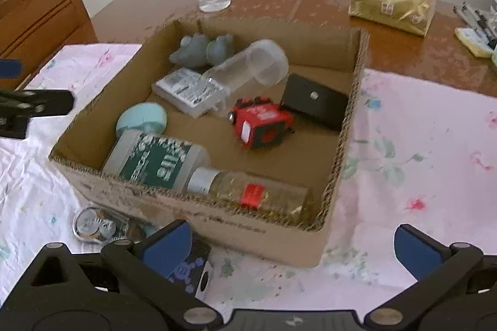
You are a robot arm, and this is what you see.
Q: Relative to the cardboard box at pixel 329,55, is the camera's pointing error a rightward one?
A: no
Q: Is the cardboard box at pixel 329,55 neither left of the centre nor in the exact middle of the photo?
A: yes
